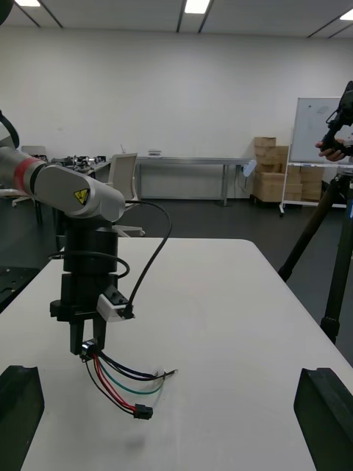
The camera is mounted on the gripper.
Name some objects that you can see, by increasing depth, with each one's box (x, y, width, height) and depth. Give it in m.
- black tripod: [279, 172, 74, 172], 0.966 m
- office chair: [107, 154, 38, 83], 3.002 m
- whiteboard: [289, 98, 64, 65], 4.167 m
- cardboard box: [288, 166, 13, 9], 4.684 m
- cardboard box: [286, 173, 16, 12], 4.706 m
- cardboard box: [301, 167, 23, 16], 4.735 m
- cardboard box: [285, 184, 18, 10], 4.747 m
- cardboard box: [303, 181, 19, 12], 4.788 m
- cardboard box: [285, 192, 17, 9], 4.788 m
- cardboard box: [301, 191, 20, 11], 4.822 m
- cardboard box: [252, 178, 31, 24], 4.833 m
- cardboard box: [277, 146, 12, 13], 4.899 m
- cardboard box: [254, 137, 23, 10], 4.901 m
- grey metal table: [136, 157, 115, 49], 4.927 m
- cardboard box: [256, 155, 23, 11], 4.988 m
- cardboard box: [255, 163, 26, 10], 5.046 m

